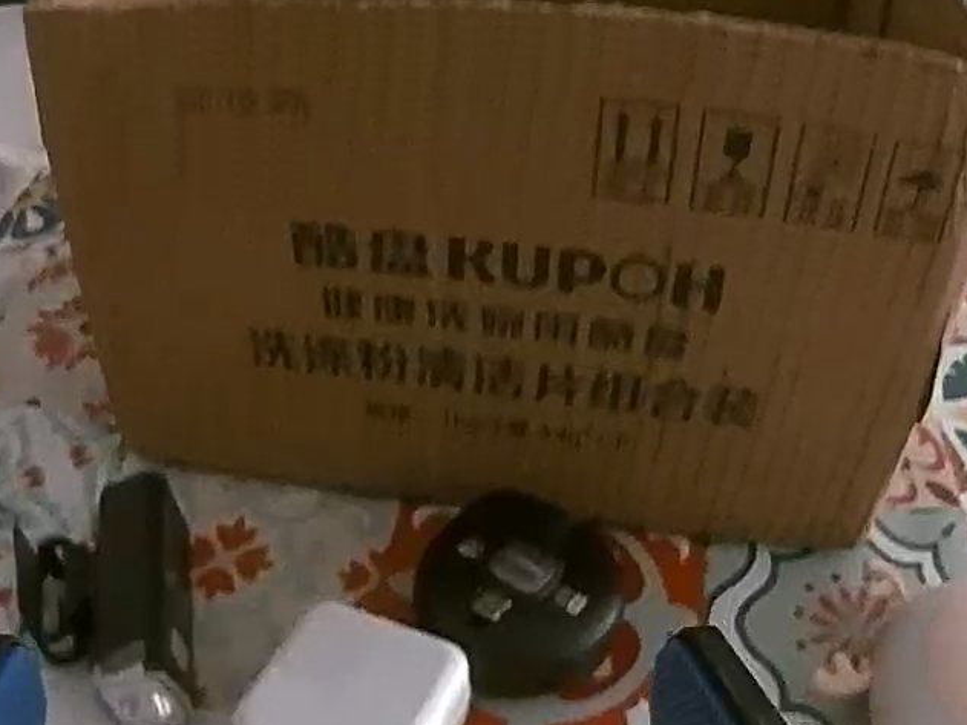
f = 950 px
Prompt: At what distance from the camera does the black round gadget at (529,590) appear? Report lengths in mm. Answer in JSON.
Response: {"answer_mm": 224}

